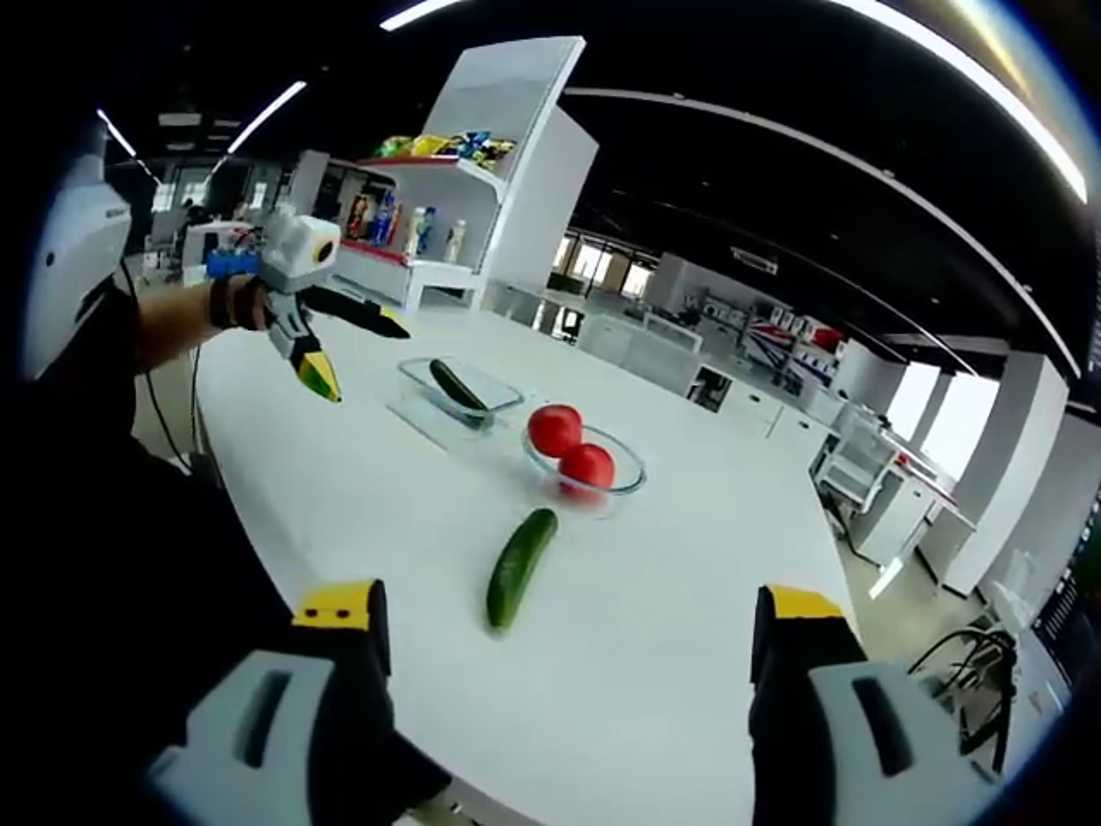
Is the red tomato at (556, 422) narrow enough relative to a 4 cm gripper opening? Write 1 for yes and 0 for no.
0
If the robot picked up the red tomato at (556, 422), which way would it have to carry it in the image to reach the cucumber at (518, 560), down or up?
down
